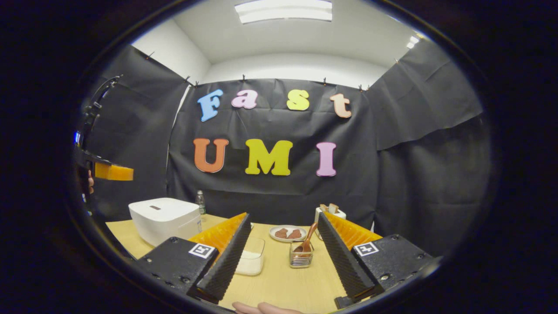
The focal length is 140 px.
[INFO] farther object (pixel column 229, row 161 | pixel column 183, row 242): Pixel column 229, row 161.
[INFO] depth of pixel column 372, row 147: 1046 millimeters.
[INFO] pixel column 239, row 144 camera range: 1054 millimeters.
[INFO] nearer of pixel column 173, row 166 and pixel column 216, row 83: Pixel column 173, row 166.
[INFO] pixel column 183, row 242 ↔ pixel column 243, row 197 distance: 1027 millimeters.
